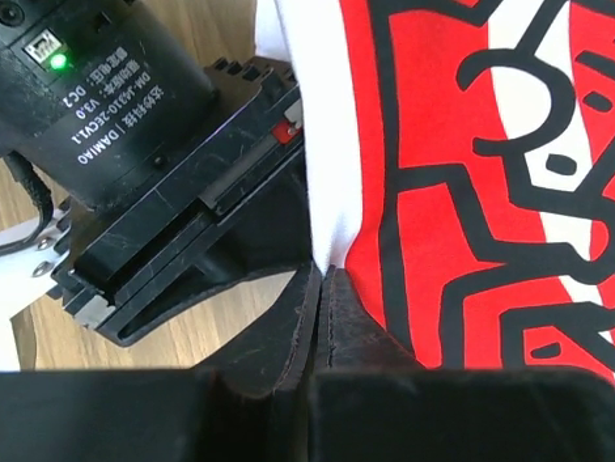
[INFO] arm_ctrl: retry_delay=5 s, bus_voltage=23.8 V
Prompt: how far is the red graphic near [551, 160] from pixel [480, 356] in real life
Response: 8.3 cm

Prompt: If I'm looking through this camera, how far away is pixel [480, 356]?
Response: 20.5 cm

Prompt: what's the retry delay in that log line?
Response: 5 s

Prompt: Is pixel [560, 351] more than 40 cm from where the picture was taken?
Response: no

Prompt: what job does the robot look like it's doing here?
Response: Handling or folding cloth

Prompt: What's the camera depth reading for the red graphic near [551, 160]?
Response: 18.7 cm

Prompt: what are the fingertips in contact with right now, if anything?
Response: The edge of the white fabric

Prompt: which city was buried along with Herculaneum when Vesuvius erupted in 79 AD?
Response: Pompeii

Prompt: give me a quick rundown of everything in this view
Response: A wrist view shows dark gripper fingers at the bottom, meeting at the edge of a white cloth with a bold red, white and black line-art print. On the left is a black motor unit with white lettering and a lit green LED, mounted on a black mechanism that looks like another gripper. Light wood-grain surface shows underneath.

